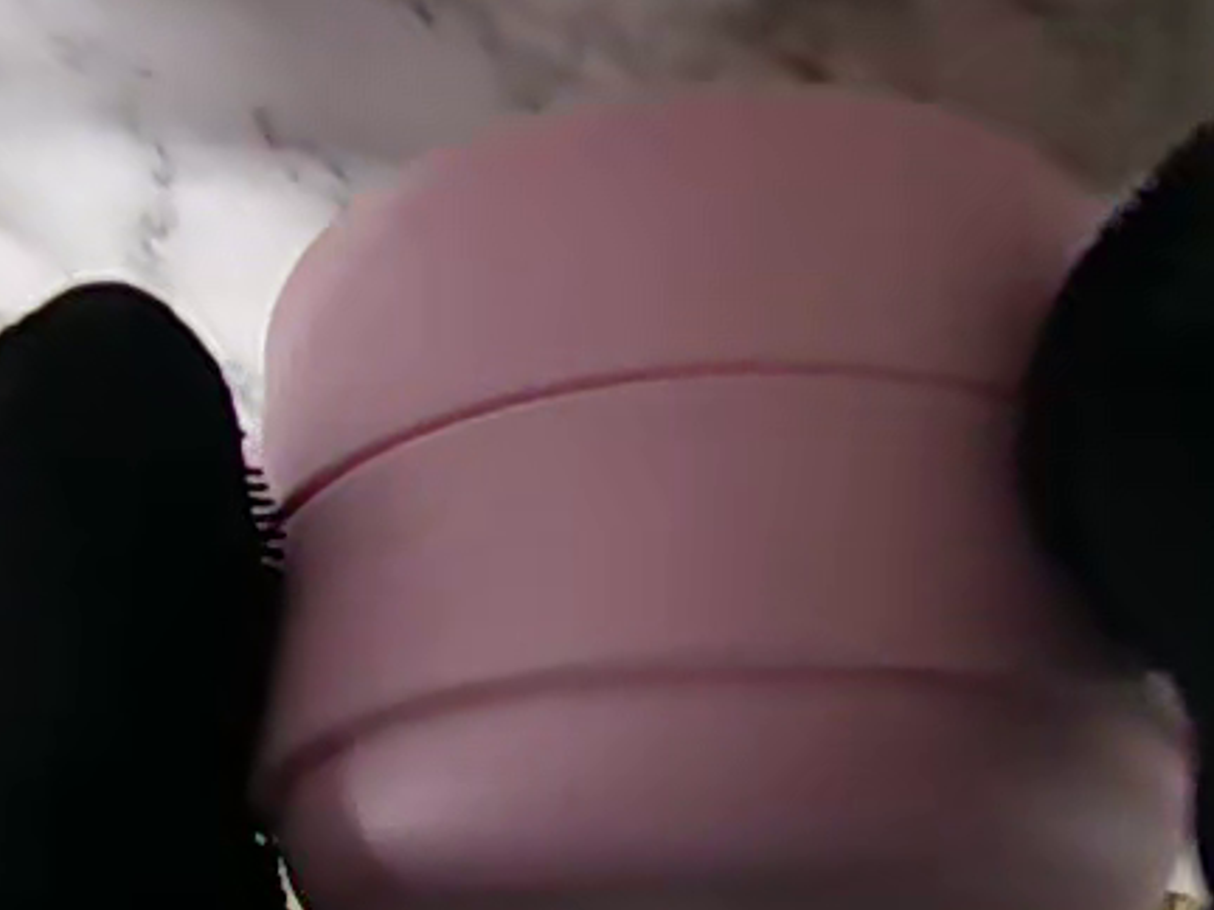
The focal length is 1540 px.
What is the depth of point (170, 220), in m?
0.147
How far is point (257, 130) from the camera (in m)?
0.128
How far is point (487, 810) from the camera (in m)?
0.087
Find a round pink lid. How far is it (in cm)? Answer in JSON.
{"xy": [698, 557], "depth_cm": 8.3}
